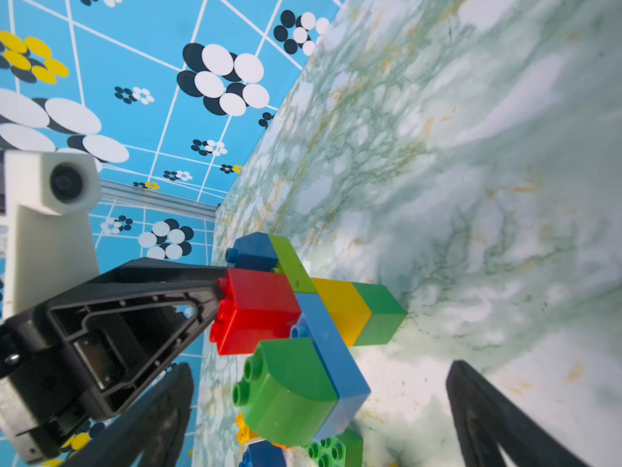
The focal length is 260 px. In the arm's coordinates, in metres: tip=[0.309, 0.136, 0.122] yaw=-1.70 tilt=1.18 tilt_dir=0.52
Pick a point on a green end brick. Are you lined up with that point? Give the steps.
Green end brick: pixel (284, 394)
Spot straight below the gripper: (473, 362)
Error right in the picture ≈ -0.018 m
Error up in the picture ≈ -0.008 m
Picture right, in the arm's axes = (cos(yaw), sin(yaw)) = (cos(-1.70), sin(-1.70)) = (-0.129, -0.992)
Picture up, in the arm's axes = (-sin(yaw), cos(yaw)) = (0.992, -0.129)
Move = error right × picture right + error up × picture up = -0.018 × (-0.129, -0.992) + (-0.008) × (0.992, -0.129) = (-0.006, 0.019) m
Goal = tip + move = (0.309, 0.136) + (-0.006, 0.019) = (0.303, 0.155) m
Length of the move = √((-0.006)² + 0.019²) = 0.01992 m
Lined up (within 0.02 m)? 0.01992 < 0.02, so yes
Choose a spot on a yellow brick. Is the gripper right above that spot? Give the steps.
Yellow brick: pixel (349, 310)
Spot straight below the gripper: (473, 362)
Error right in the picture ≈ -0.047 m
Error up in the picture ≈ 0.027 m
Picture right, in the arm's axes = (cos(yaw), sin(yaw)) = (cos(-1.70), sin(-1.70)) = (-0.129, -0.992)
Picture up, in the arm's axes = (-sin(yaw), cos(yaw)) = (0.992, -0.129)
Move = error right × picture right + error up × picture up = -0.047 × (-0.129, -0.992) + 0.027 × (0.992, -0.129) = (0.033, 0.043) m
Goal = tip + move = (0.309, 0.136) + (0.033, 0.043) = (0.342, 0.179) m
Length of the move = √(0.033² + 0.043²) = 0.054 m
Lined up (within 0.02 m)? 0.054 ≥ 0.02, so no
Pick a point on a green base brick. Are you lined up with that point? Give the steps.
Green base brick: pixel (289, 266)
Spot straight below the gripper: (473, 362)
Error right in the picture ≈ -0.070 m
Error up in the picture ≈ 0.054 m
Picture right, in the arm's axes = (cos(yaw), sin(yaw)) = (cos(-1.70), sin(-1.70)) = (-0.129, -0.992)
Picture up, in the arm's axes = (-sin(yaw), cos(yaw)) = (0.992, -0.129)
Move = error right × picture right + error up × picture up = -0.070 × (-0.129, -0.992) + 0.054 × (0.992, -0.129) = (0.063, 0.062) m
Goal = tip + move = (0.309, 0.136) + (0.063, 0.062) = (0.372, 0.198) m
Length of the move = √(0.063² + 0.062²) = 0.088 m
Lined up (within 0.02 m)? 0.088 ≥ 0.02, so no
